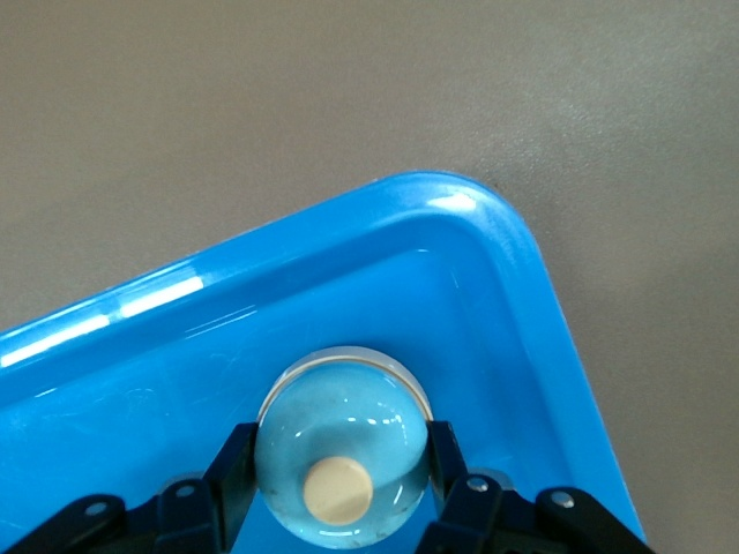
Say which is nearer to the lens: the point at (x=597, y=390) or the bell @ (x=346, y=417).
Answer:
The bell @ (x=346, y=417).
Which has the larger depth value, the point at (x=479, y=142) or the point at (x=314, y=470)?
Answer:
The point at (x=479, y=142).
I'd like the distance from the camera to the point at (x=81, y=82). In centimeters, please.
Answer:
About 17.6 cm.
How far into the scene is the point at (x=512, y=142), counting from the camera? In centimeters, please.
Answer:
About 16.6 cm.
Quick one: depth of the point at (x=236, y=233)? In centimeters, please.
Answer:
About 17.5 cm.
